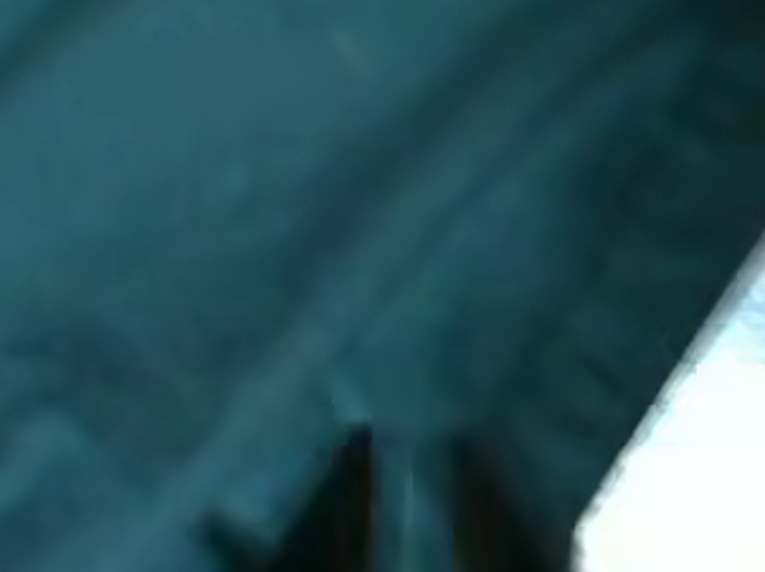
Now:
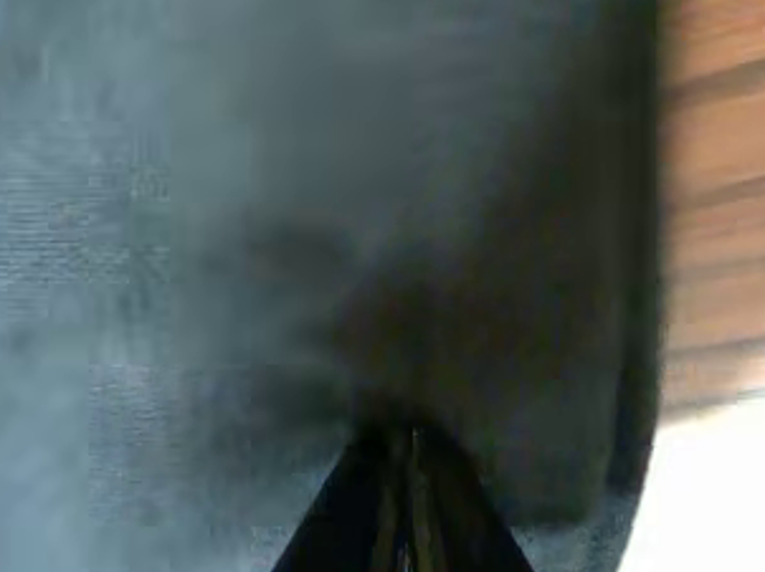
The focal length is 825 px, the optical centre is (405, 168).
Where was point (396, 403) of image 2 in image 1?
moved
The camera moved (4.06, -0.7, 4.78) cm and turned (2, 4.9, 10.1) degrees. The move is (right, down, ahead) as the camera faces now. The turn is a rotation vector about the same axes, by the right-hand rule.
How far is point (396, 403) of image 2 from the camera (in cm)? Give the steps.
Match in image 1: it moved, so can't triangulate
Depth by eye ~ 9.0 cm
